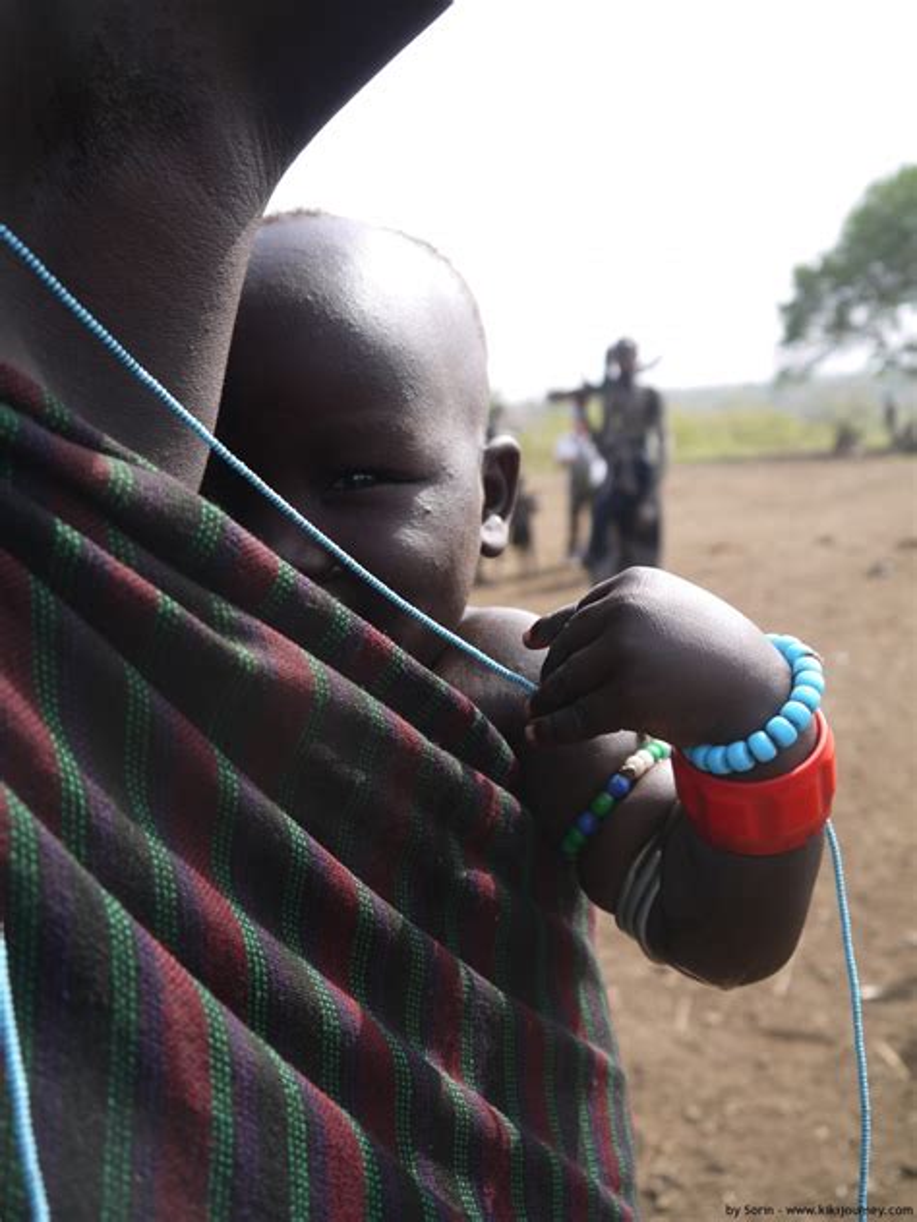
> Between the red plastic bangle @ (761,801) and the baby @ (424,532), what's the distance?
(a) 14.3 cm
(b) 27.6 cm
(a) 14.3 cm
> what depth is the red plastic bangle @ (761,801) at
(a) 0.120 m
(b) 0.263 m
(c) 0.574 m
(c) 0.574 m
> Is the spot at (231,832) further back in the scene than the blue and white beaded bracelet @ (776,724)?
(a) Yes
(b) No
(b) No
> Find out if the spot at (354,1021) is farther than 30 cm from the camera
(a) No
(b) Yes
(b) Yes
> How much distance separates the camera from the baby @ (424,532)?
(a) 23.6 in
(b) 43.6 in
(a) 23.6 in
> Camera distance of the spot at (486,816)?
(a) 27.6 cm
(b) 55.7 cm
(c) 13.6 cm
(b) 55.7 cm
